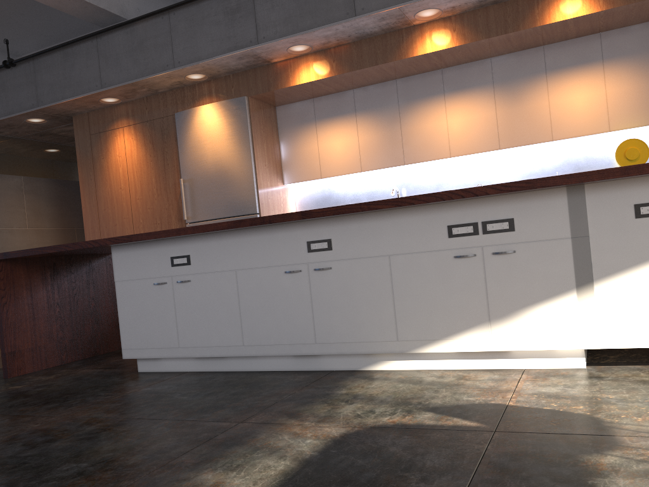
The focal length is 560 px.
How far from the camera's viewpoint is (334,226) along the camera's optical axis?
3264 mm

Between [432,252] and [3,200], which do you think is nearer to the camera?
[432,252]

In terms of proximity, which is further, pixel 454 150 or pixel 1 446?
pixel 454 150

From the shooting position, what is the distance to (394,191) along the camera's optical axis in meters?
5.84

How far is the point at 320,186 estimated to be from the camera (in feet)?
21.3

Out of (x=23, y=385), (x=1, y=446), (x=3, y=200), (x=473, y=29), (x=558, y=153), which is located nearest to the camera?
(x=1, y=446)

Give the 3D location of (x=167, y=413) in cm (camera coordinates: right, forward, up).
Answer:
(-89, 275, -78)

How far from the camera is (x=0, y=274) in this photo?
431 cm

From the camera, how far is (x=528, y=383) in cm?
264

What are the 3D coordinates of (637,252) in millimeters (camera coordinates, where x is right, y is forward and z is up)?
(1365, 2646, 18)

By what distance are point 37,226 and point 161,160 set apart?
2.49m

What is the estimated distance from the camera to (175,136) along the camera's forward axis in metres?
6.33

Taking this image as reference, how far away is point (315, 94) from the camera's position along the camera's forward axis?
6.08 meters

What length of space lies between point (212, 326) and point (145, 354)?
62 cm

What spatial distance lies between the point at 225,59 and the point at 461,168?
2.62 metres

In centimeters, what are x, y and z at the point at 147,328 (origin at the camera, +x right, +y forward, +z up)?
(-139, 387, -50)

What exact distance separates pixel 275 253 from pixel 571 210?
1.70 m

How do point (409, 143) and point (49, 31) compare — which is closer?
point (409, 143)

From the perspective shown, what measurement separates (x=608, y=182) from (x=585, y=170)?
2.92 metres

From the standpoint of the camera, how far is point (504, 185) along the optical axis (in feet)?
9.05

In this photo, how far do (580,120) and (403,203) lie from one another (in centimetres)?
301

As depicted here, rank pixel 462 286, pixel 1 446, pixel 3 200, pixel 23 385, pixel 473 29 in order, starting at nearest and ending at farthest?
1. pixel 1 446
2. pixel 462 286
3. pixel 23 385
4. pixel 473 29
5. pixel 3 200

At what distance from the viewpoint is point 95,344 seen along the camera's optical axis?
5.05m
